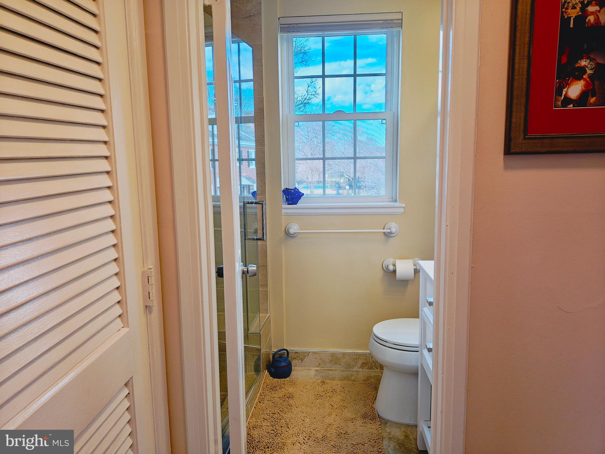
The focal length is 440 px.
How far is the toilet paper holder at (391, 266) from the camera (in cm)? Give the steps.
Opposite edges: (381, 265), (417, 264)
Actual span ≈ 21.6 cm
Apparent span = sqrt((417 - 381)^2 + (265 - 264)^2) = 36 px
Depth = focal length * actual span / apparent span = 440 * 21.6 / 36 = 264.0 cm
